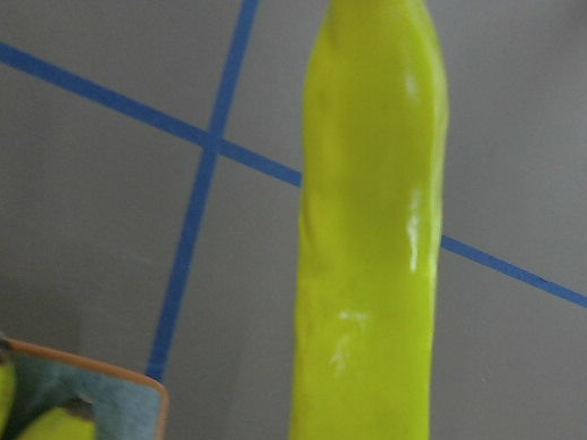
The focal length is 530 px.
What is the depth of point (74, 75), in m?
0.295
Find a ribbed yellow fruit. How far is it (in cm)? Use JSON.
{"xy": [374, 107], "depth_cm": 12.8}
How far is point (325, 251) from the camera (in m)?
0.137
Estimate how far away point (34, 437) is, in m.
0.209
